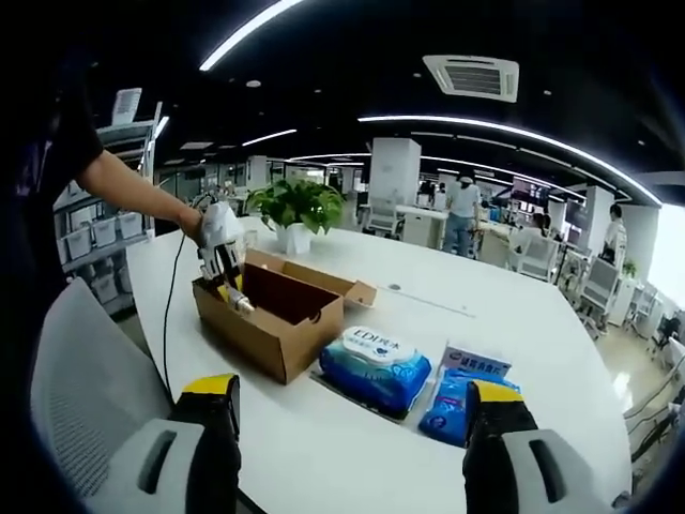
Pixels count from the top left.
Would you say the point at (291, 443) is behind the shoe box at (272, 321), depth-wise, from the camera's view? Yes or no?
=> No.
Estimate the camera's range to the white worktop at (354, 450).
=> Somewhere near 21.0 cm.
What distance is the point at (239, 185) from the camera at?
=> Its depth is about 540.4 cm.
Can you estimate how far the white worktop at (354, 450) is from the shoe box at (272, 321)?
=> 30.9 cm
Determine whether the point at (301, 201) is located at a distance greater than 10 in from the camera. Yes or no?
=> Yes.
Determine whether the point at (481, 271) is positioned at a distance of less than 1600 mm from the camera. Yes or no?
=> Yes.
